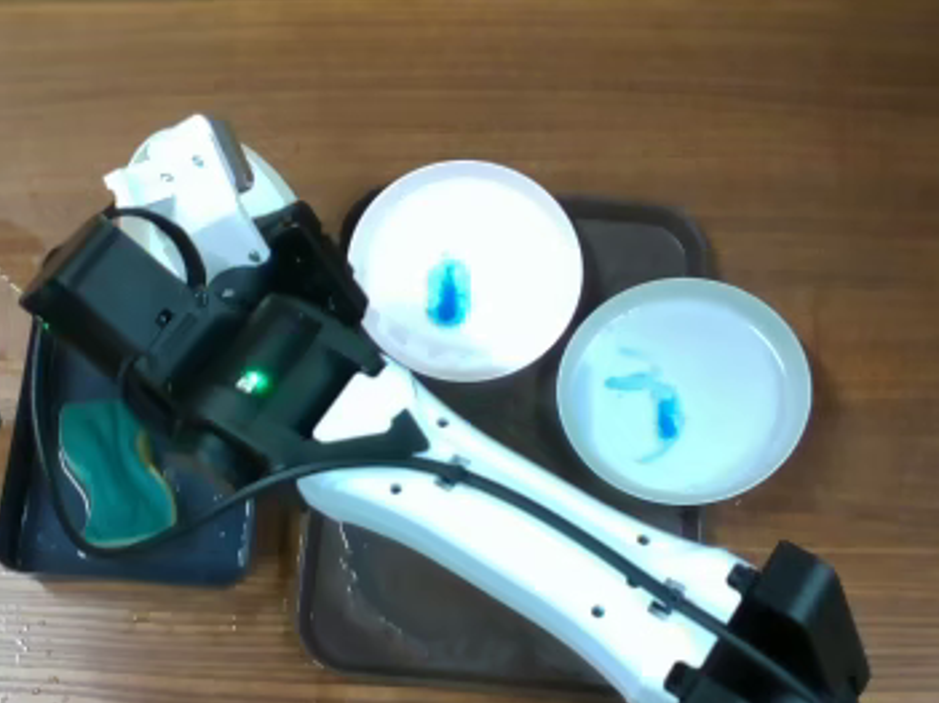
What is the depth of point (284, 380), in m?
0.504
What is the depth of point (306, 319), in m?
0.514
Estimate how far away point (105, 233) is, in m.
0.533
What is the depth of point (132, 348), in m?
0.550
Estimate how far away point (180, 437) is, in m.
0.527
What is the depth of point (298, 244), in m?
0.631
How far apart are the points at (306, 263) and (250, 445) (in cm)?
17.3
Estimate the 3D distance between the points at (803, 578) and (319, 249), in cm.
30.2
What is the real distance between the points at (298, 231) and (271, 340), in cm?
13.3
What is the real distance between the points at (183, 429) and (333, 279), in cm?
15.1
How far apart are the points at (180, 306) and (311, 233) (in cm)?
10.6
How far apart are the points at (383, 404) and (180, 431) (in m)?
0.095
